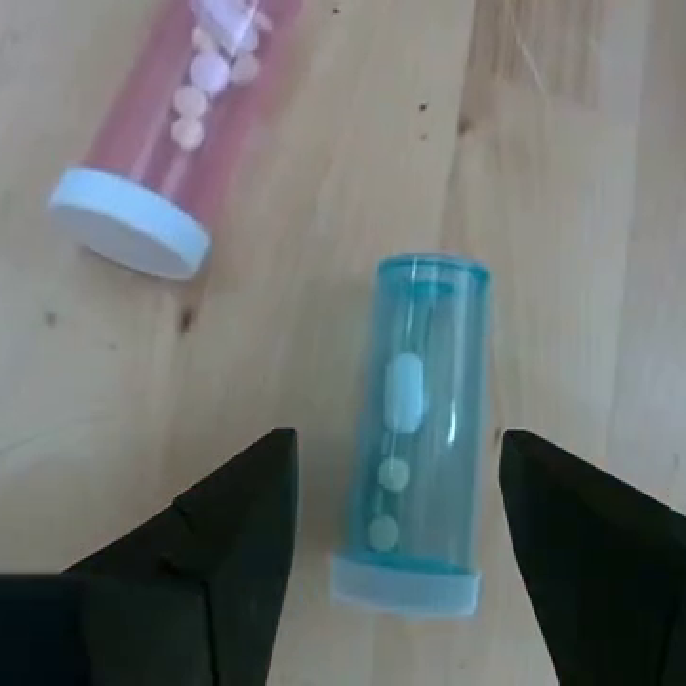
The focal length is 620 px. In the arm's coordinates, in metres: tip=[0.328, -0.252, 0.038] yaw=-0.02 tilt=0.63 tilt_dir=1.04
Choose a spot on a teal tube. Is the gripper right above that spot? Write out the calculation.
Teal tube: pixel (412, 429)
Spot straight below the gripper: (363, 457)
Offset right in the image ≈ 0.004 m
Offset up in the image ≈ 0.005 m
Image right, in the arm's axes = (cos(yaw), sin(yaw)) = (cos(-0.02), sin(-0.02)) = (1.000, -0.020)
Image up, in the arm's axes = (-sin(yaw), cos(yaw)) = (0.020, 1.000)
Move = offset right * image right + offset up * image up = 0.004 * (1.000, -0.020) + 0.005 * (0.020, 1.000) = (0.004, 0.005) m
Goal = tip + move = (0.328, -0.252) + (0.004, 0.005) = (0.332, -0.247) m
Length of the move = sqrt(0.004^2 + 0.005^2) = 0.006 m
Lined up (within 0.02 m)? 0.006 < 0.02, so yes
